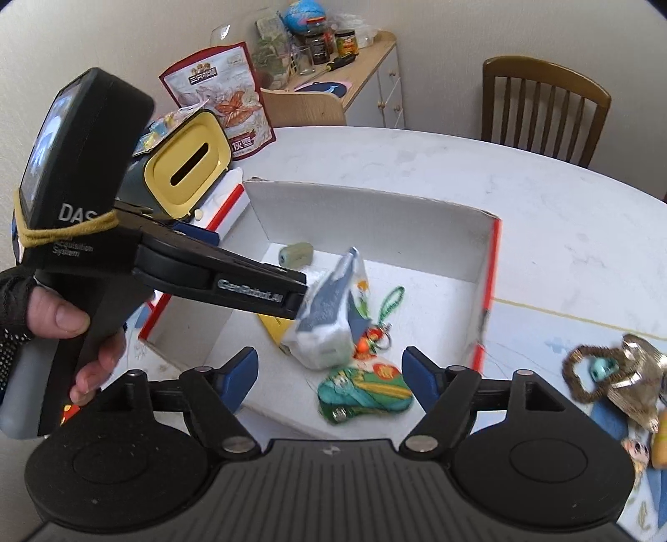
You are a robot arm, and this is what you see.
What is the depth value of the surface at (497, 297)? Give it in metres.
Approx. 0.322 m

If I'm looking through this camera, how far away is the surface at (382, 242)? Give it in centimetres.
Approx. 35.5 cm

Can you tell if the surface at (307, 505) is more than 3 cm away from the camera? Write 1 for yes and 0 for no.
1

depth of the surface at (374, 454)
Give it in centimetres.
Approx. 5.5 cm

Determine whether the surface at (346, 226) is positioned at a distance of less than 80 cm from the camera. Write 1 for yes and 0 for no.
1

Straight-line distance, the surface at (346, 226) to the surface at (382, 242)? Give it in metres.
Approx. 0.045 m

